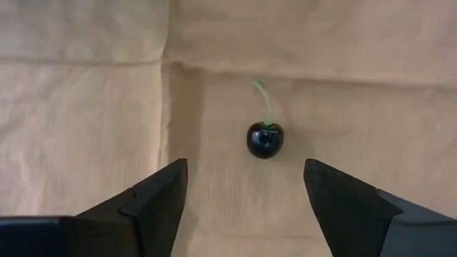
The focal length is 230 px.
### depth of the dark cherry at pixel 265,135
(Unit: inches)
Roughly 5.9in.

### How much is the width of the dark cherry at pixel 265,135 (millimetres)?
Roughly 24mm.

